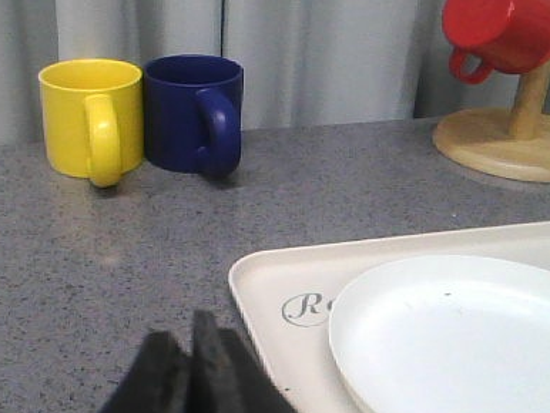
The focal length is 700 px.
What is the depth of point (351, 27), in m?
0.666
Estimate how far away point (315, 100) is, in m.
0.706
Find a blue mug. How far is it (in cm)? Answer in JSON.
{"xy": [191, 91], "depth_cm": 57.1}
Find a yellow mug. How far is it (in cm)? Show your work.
Location: (90, 96)
Edges: (44, 124), (141, 122)
Span in pixels = √((141 - 44)² + (124 - 122)²) = 97 px
True span ≈ 8.3 cm
Distance from the camera = focal length × true span / span in pixels = 700 × 8.3 / 97 = 59.9 cm
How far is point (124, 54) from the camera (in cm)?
65.6
